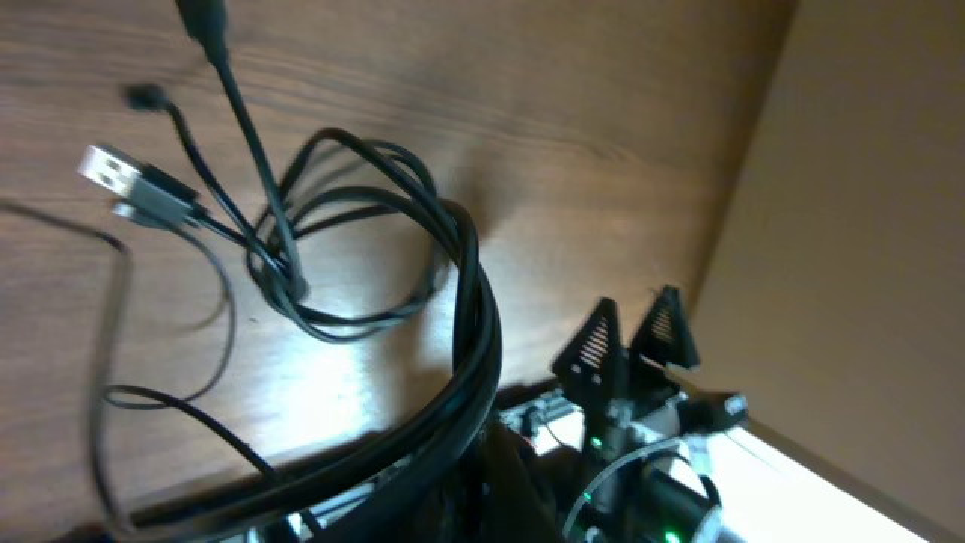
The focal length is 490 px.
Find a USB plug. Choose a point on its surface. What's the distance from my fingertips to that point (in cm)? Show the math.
Where the fingertips would meet: pixel (478, 445), depth ≈ 9.5 cm
USB plug: pixel (159, 204), depth ≈ 31.4 cm
Ahead = object depth - fingertip depth = 31.4 - 9.5 = 21.9 cm
Right of the fingertips ≈ -20.9 cm
Down from the fingertips ≈ -7.8 cm
Distance = √(ahead² + right² + down²) = √(21.9² + (-20.9)² + (-7.8)²) = 31.3 cm
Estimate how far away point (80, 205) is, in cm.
28.9
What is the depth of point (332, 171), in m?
0.383
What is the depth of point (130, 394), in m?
0.344
